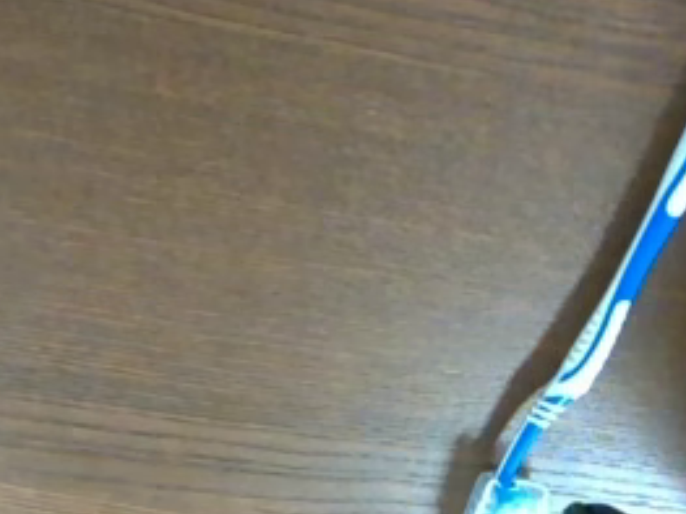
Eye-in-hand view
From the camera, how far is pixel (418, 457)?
32.1 centimeters

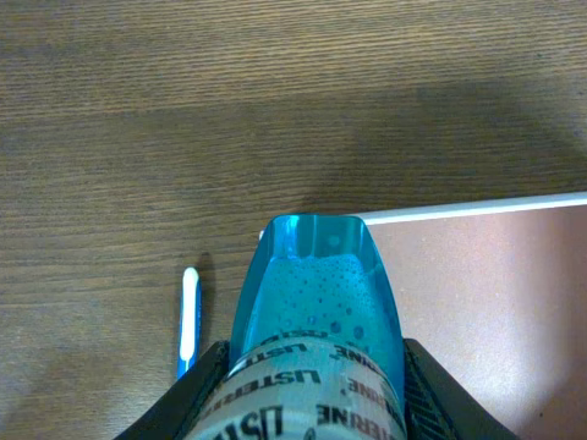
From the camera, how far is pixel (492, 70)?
21.3 centimeters

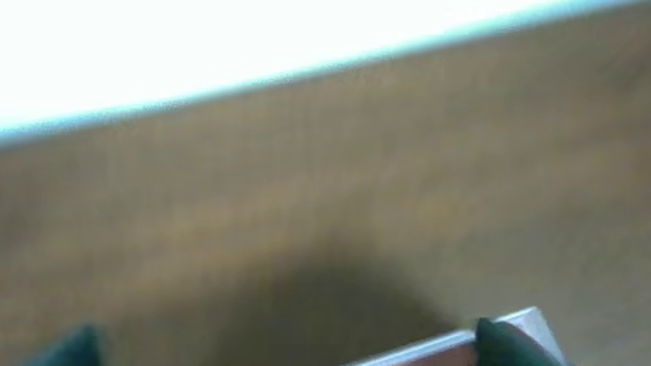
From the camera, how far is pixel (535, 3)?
39.4 centimeters

